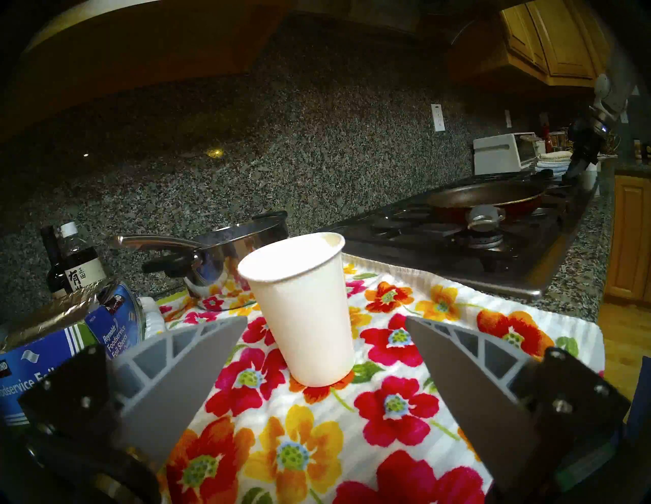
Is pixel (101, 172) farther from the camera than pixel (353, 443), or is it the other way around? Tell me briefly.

Given pixel (101, 172) and pixel (353, 443), the farther one from the lens is pixel (101, 172).

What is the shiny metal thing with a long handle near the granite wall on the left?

It is a metal cooking pan.

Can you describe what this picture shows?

A white cup stands on a flower-patterned cloth between two gripper fingers on a kitchen counter, with pans, a stovetop and a blue box around it.

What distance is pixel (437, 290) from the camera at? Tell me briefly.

Pixel (437, 290) has a depth from the camera of 0.264 m.

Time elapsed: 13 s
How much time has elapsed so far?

13 seconds

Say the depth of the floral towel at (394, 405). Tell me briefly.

The camera sees the floral towel at (394, 405) at a depth of 0.158 m.

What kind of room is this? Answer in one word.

Kitchen

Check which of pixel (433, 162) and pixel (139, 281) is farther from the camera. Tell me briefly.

As for pixel (433, 162) and pixel (139, 281), the farther away is pixel (433, 162).

